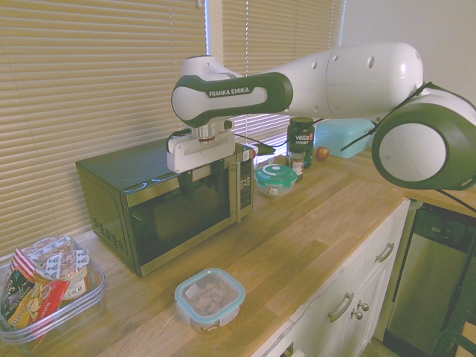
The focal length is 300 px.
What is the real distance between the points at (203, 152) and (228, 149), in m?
0.088
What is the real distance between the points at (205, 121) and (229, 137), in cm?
22.2
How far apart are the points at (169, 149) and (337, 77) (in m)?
0.403
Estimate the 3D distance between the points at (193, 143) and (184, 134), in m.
0.029
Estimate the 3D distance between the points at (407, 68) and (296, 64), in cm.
15.4
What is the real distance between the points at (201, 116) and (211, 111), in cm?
2.6
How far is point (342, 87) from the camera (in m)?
0.421
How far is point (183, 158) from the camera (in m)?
0.699
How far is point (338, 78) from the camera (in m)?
0.422
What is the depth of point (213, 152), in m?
0.763
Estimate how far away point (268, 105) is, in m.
0.473
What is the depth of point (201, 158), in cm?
73.9
